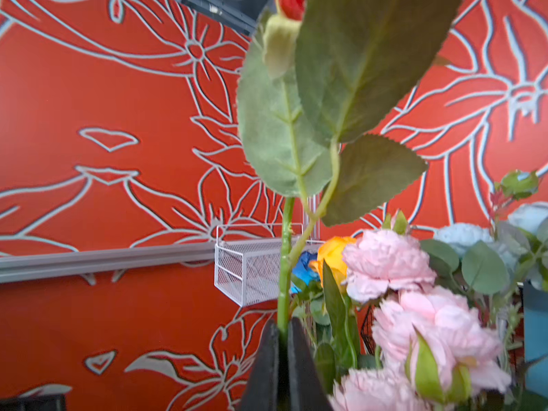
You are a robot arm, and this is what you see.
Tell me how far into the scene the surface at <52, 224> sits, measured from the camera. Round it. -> roughly 39 cm
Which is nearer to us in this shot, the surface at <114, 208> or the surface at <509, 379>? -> the surface at <509, 379>
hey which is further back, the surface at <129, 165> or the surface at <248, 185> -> the surface at <248, 185>
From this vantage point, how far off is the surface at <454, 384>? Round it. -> roughly 11 cm
